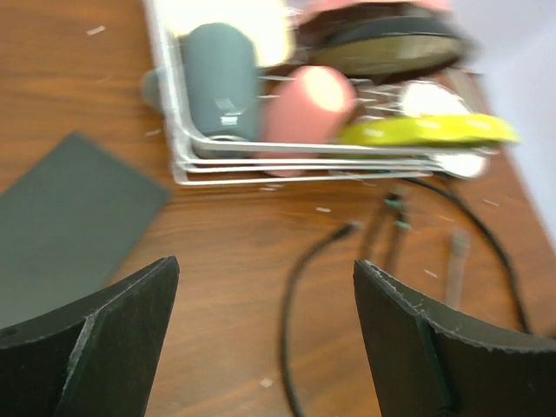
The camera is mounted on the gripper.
Which is nearer in depth, the switch at column 69, row 218 or the surface at column 291, row 256?
The switch at column 69, row 218.
Is the camera more than 13 cm away from the surface at column 89, row 210?
Yes.
Judging by depth only, is the surface at column 43, row 164 nearer to the viewer than the surface at column 280, row 339?
Yes.
How far from the switch at column 69, row 218 is the surface at column 43, row 164?
5.1 cm.
